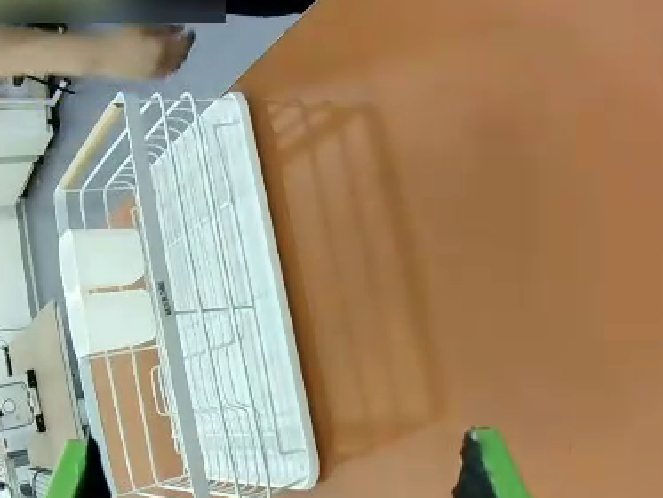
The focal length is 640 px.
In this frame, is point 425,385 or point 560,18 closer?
point 560,18

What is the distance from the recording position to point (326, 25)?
591 millimetres

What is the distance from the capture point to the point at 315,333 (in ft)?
2.038

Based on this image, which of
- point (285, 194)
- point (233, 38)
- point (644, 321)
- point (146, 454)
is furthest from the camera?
point (233, 38)

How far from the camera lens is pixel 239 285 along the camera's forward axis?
73.6 centimetres

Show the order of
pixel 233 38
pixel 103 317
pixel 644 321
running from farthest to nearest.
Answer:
1. pixel 233 38
2. pixel 103 317
3. pixel 644 321

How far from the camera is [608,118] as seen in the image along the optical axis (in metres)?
0.366

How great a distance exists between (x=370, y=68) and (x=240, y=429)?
448mm

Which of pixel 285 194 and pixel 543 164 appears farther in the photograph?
pixel 285 194

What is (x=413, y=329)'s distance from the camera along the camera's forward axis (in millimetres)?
513

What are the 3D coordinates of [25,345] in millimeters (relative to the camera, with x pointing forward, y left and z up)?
(2091, 1085, -334)

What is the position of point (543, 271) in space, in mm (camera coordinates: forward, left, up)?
(411, -140, -13)

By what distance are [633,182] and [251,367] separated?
1.603 ft

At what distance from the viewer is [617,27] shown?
35.5 centimetres

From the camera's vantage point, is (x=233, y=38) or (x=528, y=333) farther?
(x=233, y=38)

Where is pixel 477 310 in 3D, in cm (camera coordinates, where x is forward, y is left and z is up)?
(45.8, -10.6, -4.3)

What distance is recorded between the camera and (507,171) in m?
0.433

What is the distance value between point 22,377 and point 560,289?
7.286 feet

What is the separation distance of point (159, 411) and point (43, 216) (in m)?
3.283

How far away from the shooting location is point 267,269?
686 mm

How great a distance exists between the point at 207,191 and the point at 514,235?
430 millimetres

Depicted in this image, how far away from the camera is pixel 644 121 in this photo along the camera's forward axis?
348 mm

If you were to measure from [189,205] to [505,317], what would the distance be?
0.496 meters
